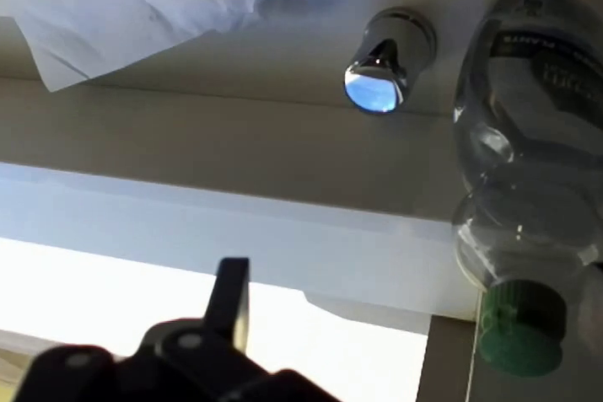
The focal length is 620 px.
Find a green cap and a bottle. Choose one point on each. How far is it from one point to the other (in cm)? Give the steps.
Green cap: pixel (524, 308), depth ~ 21.4 cm
Bottle: pixel (540, 142), depth ~ 25.6 cm
Difference in the image plane ~ 6.6 cm
Depth difference = 25.6 - 21.4 = 4.2 cm
Straight-line distance = sqrt(difference in the image plane**2 + depth difference**2) = sqrt(6.6**2 + 4.2**2) = 7.8 cm
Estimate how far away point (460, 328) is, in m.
0.43
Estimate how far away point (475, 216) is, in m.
0.25
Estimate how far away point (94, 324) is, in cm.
65.7
